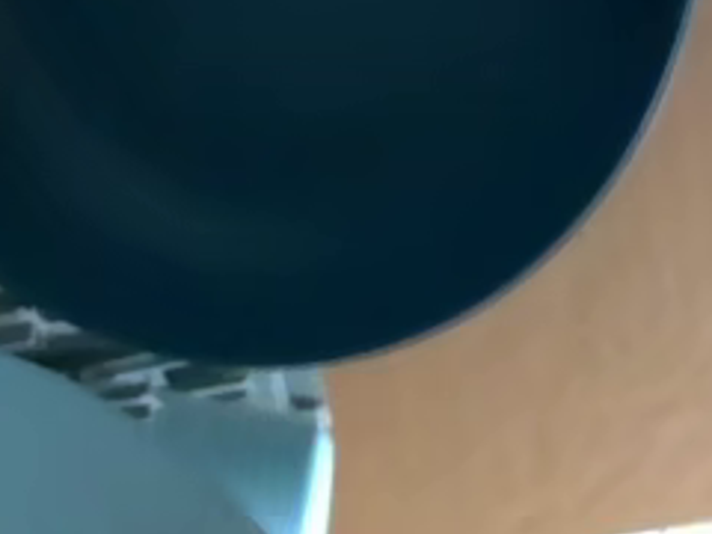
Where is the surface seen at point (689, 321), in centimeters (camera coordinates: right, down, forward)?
(23.7, 3.9, 67.4)

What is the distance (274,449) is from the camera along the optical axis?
1.175 feet

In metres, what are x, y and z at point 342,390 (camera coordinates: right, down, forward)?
(-0.009, 0.090, 0.703)

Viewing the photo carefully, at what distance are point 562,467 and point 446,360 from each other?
12.7cm

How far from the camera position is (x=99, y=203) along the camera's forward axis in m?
0.249

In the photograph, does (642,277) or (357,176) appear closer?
(357,176)

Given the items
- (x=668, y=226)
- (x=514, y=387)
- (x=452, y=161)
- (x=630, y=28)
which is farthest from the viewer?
(x=514, y=387)

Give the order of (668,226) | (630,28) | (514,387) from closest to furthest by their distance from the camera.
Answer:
1. (630,28)
2. (668,226)
3. (514,387)

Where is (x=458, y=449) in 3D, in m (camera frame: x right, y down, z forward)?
(0.077, 0.137, 0.719)

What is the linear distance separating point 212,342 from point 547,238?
0.088 meters

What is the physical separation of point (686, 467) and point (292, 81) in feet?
1.906

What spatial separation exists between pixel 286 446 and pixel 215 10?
0.585 ft

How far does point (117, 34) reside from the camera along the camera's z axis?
243 millimetres

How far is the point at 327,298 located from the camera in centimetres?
24.2

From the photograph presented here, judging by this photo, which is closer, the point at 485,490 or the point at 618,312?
the point at 618,312

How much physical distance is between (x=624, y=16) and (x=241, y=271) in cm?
11.1

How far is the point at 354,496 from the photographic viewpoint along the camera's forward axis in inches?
28.95

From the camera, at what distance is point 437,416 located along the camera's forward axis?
71.0 centimetres

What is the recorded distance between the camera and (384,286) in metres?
0.237

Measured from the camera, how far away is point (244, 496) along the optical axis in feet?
1.116

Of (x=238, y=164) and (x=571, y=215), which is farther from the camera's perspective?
(x=238, y=164)

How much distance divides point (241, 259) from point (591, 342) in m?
0.482

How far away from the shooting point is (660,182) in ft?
2.103
